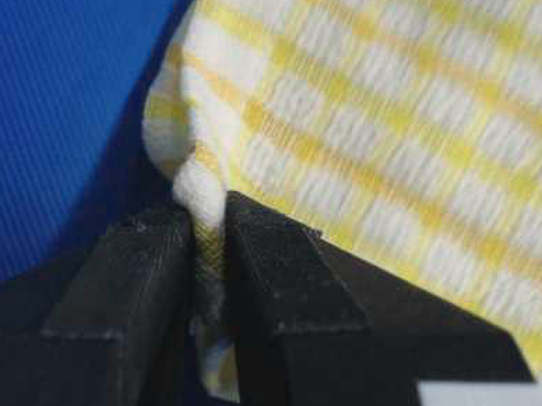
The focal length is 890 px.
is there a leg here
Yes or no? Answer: no
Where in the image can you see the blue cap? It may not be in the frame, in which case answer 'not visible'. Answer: not visible
